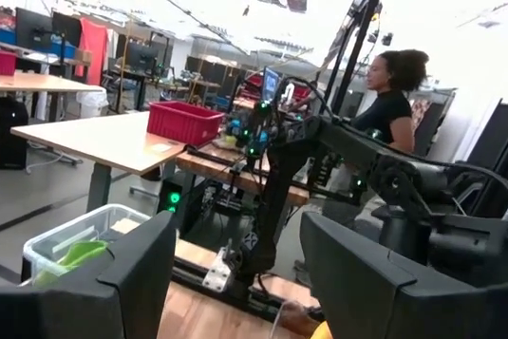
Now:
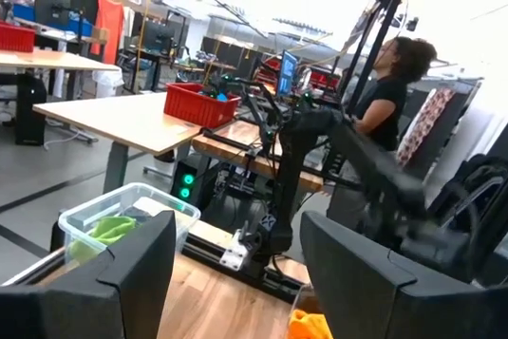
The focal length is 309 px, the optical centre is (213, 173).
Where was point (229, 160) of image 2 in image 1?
[214, 177]
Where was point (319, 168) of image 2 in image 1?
[304, 181]
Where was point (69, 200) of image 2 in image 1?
[51, 225]
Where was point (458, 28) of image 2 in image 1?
[429, 42]
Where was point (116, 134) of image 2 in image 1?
[97, 155]
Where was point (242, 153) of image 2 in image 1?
[227, 169]
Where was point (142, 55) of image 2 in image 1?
[126, 75]
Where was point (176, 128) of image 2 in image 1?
[159, 147]
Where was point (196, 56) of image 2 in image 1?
[180, 75]
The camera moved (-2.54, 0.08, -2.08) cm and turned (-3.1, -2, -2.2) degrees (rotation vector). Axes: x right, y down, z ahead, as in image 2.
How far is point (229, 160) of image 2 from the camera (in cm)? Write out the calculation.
Same point in image 1: (214, 177)
Lens distortion: small
Without the rotation = (214, 177) rotated by (3.1, 2, 2.2) degrees = (225, 161)
Disparity in x = 225 − 229 = -4 px, too small to triangulate
Depth ≈ 181.3 cm
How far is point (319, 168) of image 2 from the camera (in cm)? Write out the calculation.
Same point in image 1: (304, 181)
Lens distortion: small
Without the rotation = (304, 181) rotated by (3.1, 2, 2.2) degrees = (316, 168)
Disparity in x = 316 − 319 = -3 px, too small to triangulate
Depth ≈ 184.7 cm
